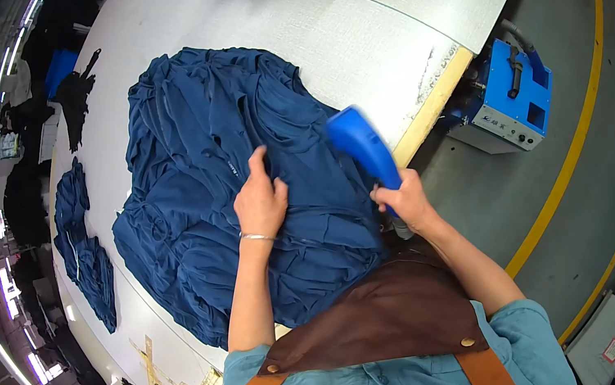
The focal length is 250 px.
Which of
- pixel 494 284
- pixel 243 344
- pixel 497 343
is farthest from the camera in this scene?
pixel 243 344

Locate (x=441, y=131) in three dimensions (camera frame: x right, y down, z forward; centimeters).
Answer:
(60.9, -29.0, 102.1)

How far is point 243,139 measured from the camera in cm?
41.7

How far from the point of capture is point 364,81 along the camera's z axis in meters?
0.47

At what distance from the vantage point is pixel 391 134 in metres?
0.46

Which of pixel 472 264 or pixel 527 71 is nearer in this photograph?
pixel 472 264

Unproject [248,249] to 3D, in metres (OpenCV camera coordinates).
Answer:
(-0.090, 0.084, 0.363)

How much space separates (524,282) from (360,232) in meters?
1.48

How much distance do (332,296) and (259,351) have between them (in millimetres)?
171

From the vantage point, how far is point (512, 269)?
1.08m

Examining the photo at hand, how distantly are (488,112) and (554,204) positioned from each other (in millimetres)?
954

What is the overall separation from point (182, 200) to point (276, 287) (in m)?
0.27

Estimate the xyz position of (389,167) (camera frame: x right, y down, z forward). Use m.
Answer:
(0.119, -0.037, 0.353)

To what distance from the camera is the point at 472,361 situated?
0.501 feet

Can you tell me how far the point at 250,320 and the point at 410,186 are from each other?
314 millimetres

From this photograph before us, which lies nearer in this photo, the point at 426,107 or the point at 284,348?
the point at 284,348

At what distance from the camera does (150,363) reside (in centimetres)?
91.9

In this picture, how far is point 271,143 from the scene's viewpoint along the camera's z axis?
1.437ft

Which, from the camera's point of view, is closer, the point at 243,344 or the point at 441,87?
the point at 243,344

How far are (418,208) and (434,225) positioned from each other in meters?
0.04

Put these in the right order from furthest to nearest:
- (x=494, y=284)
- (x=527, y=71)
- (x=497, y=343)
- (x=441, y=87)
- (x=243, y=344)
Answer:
(x=527, y=71)
(x=441, y=87)
(x=243, y=344)
(x=494, y=284)
(x=497, y=343)

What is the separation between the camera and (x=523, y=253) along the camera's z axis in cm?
101.8

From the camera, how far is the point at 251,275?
1.155 feet
